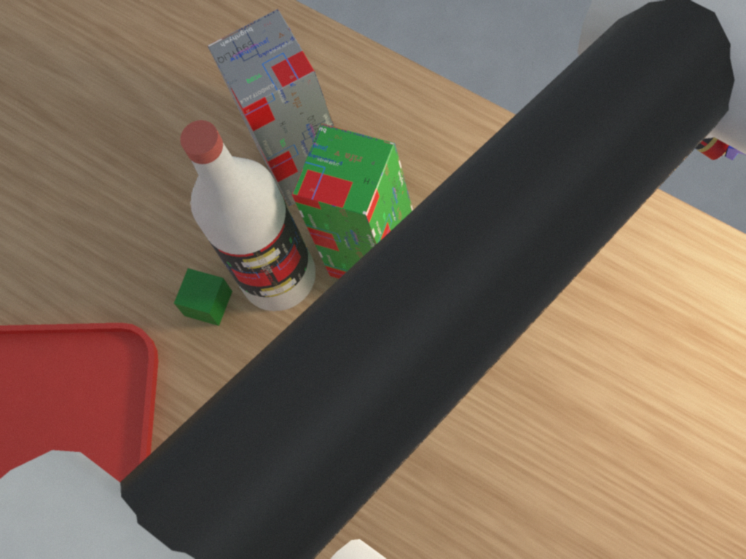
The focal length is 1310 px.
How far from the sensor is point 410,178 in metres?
1.31

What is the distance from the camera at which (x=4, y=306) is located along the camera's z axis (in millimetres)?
1327

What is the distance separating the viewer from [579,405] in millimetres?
1211

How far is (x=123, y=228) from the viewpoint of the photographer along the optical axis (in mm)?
1340

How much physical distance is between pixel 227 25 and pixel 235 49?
268 mm

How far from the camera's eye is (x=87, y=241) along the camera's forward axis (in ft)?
4.40

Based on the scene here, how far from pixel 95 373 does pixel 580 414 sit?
0.47 meters

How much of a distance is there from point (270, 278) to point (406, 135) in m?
0.23

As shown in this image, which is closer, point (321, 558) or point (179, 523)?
point (179, 523)

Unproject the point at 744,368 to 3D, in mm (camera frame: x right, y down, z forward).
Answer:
(340, 82, 1202)

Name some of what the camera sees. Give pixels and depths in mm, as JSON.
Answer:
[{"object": "bottle", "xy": [247, 222], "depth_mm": 1102}]

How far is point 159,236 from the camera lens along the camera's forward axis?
1331 millimetres

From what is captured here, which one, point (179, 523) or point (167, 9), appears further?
point (167, 9)

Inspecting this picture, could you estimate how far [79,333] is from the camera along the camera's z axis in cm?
130.2

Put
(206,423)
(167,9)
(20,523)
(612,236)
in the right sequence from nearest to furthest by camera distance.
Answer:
1. (20,523)
2. (206,423)
3. (612,236)
4. (167,9)

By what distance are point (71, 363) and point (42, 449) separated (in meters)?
0.09

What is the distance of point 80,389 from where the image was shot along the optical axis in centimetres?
128.0

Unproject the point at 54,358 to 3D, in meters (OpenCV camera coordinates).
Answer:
(-0.314, 0.078, 1.296)
